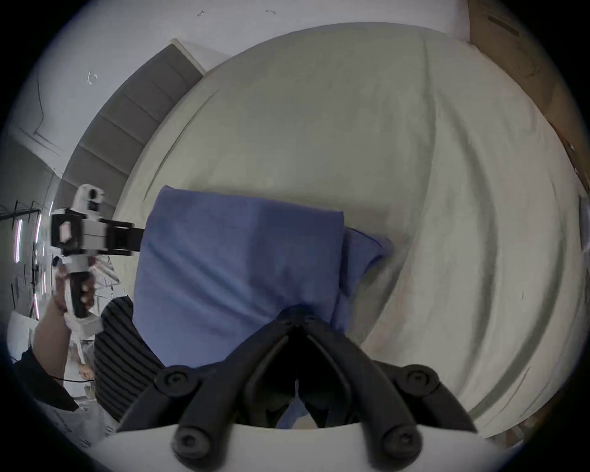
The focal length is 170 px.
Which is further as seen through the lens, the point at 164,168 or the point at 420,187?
the point at 164,168

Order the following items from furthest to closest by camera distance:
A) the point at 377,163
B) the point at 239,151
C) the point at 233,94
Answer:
the point at 233,94, the point at 239,151, the point at 377,163

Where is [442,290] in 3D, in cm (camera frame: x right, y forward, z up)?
(9.7, 8.4, -3.6)

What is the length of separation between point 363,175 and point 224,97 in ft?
1.243

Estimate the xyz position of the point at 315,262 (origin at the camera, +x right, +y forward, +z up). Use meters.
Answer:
(0.013, 0.110, -0.017)

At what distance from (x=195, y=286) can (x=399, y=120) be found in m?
0.246

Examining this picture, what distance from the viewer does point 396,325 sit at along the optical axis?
9.0 cm

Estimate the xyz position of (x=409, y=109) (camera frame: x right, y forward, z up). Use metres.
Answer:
(0.120, 0.125, 0.134)

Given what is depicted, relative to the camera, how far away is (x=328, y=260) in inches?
4.25

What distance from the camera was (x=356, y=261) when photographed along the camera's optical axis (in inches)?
4.19

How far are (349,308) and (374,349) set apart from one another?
0.034 m

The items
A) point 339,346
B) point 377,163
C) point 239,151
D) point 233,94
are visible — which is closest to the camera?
point 339,346

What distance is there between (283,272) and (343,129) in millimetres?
143

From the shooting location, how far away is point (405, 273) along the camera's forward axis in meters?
0.097

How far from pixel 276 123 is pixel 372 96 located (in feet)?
0.397

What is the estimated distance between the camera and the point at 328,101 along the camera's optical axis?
0.541 ft

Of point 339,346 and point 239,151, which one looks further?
point 239,151

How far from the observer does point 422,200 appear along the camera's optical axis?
0.339 feet

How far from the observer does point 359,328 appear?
3.93 inches

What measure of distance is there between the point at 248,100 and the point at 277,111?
0.338 feet

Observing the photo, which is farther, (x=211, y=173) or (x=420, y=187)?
(x=211, y=173)

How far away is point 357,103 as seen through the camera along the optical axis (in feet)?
0.490

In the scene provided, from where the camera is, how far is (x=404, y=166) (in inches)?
4.51
